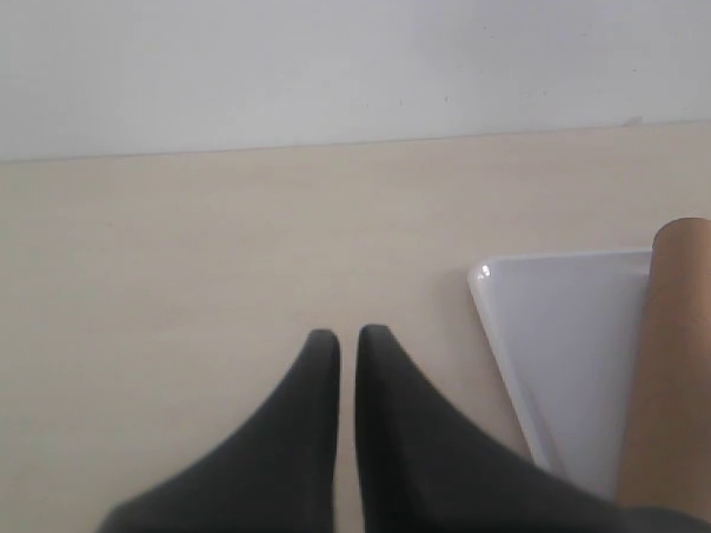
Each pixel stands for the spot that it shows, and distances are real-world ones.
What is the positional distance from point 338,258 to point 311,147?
0.231 meters

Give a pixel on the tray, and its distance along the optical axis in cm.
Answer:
(562, 339), 38.5 cm

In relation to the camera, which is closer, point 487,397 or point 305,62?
point 487,397

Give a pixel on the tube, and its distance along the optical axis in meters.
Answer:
(678,361), 0.308 meters

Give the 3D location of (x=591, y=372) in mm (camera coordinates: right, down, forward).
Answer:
(144, 64, 361)

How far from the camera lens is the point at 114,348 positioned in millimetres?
394

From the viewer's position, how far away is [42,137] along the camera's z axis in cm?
63.4

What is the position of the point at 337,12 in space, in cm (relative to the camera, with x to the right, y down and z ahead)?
(-1.8, -25.8, 57.9)

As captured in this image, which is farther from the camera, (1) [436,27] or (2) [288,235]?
(1) [436,27]

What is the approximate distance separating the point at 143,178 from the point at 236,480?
598mm

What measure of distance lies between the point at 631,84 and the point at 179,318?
0.546 m

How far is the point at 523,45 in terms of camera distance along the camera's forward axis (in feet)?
2.011

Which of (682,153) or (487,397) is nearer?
(487,397)

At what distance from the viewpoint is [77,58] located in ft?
1.927

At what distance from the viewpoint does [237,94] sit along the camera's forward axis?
62.1cm

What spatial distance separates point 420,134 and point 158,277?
1.141 ft

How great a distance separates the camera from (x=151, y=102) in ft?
2.035

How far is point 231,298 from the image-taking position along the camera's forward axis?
1.431ft

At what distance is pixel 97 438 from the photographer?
335mm
